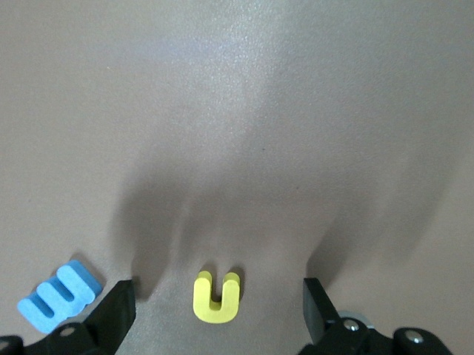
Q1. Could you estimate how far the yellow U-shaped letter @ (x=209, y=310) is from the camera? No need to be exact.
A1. around 0.14m

